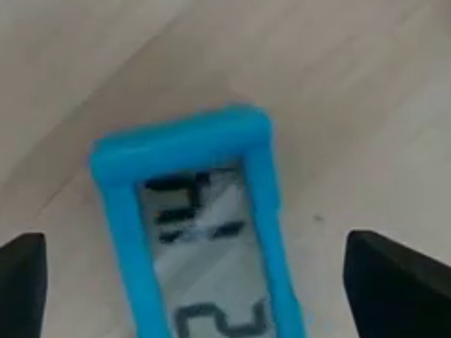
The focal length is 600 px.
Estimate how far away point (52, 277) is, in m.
0.136
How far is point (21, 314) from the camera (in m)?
0.090
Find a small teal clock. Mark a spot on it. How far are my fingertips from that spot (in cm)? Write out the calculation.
Where the fingertips would meet: at (205, 259), depth ≈ 10.9 cm
Small teal clock: at (183, 172), depth ≈ 11.8 cm
Ahead = object depth - fingertip depth = 11.8 - 10.9 = 0.9 cm
Right of the fingertips ≈ -0.3 cm
Down from the fingertips ≈ -1.6 cm
Straight-line distance = √(ahead² + right² + down²) = √(0.9² + (-0.3)² + (-1.6)²) = 1.9 cm
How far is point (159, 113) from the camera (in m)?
0.129
